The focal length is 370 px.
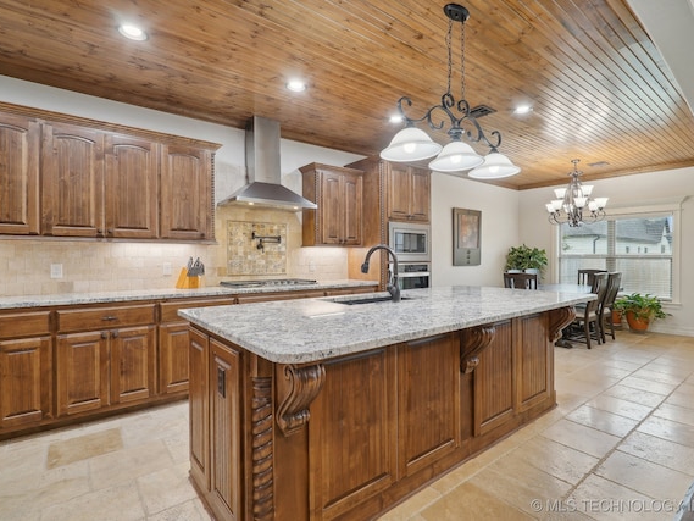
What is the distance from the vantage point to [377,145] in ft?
16.7

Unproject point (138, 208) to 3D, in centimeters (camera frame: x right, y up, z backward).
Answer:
(-185, 47, -338)

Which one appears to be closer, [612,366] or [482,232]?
[612,366]

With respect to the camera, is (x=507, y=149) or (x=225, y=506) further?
(x=507, y=149)

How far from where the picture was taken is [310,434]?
5.08ft

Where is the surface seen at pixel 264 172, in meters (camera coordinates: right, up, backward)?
(-0.91, 0.97, -4.14)

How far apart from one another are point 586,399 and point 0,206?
195 inches

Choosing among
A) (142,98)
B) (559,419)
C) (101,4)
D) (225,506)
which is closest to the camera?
(225,506)

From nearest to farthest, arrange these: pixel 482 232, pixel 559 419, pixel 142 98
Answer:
pixel 559 419 < pixel 142 98 < pixel 482 232

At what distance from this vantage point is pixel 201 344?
1912 millimetres

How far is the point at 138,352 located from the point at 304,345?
2.44m

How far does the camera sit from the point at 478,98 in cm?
350

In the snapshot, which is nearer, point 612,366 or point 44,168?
point 44,168

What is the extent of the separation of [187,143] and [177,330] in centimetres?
175

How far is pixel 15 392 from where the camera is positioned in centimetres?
269

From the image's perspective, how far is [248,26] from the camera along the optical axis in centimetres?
249

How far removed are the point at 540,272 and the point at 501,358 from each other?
5618mm

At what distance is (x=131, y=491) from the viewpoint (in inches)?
82.4

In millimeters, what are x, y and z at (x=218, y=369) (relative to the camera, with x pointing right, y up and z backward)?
(-580, -495, -1709)

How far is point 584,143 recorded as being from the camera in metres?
4.84

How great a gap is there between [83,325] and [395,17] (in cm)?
315

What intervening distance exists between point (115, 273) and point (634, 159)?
23.6 ft

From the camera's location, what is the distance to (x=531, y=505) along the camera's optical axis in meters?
1.84
